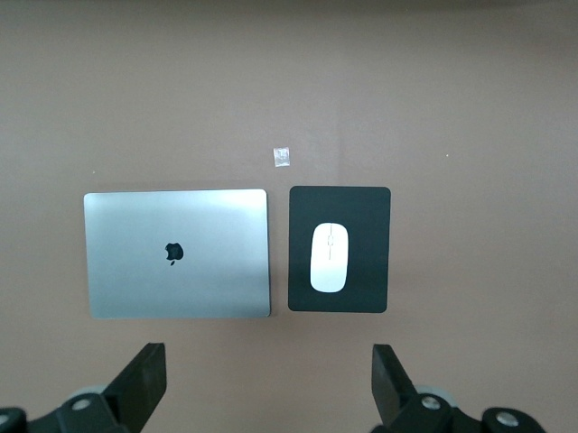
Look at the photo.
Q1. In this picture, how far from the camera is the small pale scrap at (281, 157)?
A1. The camera is 0.567 m from the small pale scrap at (281, 157).

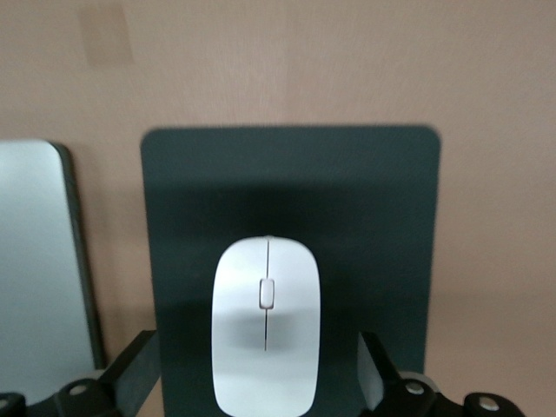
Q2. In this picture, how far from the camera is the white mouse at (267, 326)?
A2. The camera is 0.193 m from the white mouse at (267, 326).

